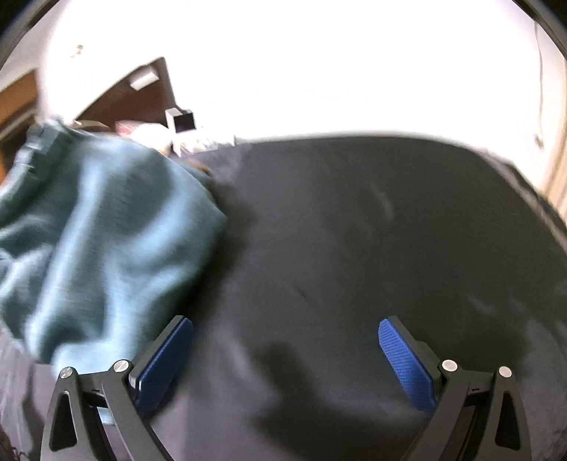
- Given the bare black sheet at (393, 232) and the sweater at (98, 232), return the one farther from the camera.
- It's the bare black sheet.
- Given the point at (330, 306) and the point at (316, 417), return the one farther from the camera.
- It's the point at (330, 306).
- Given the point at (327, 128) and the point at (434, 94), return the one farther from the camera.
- It's the point at (327, 128).
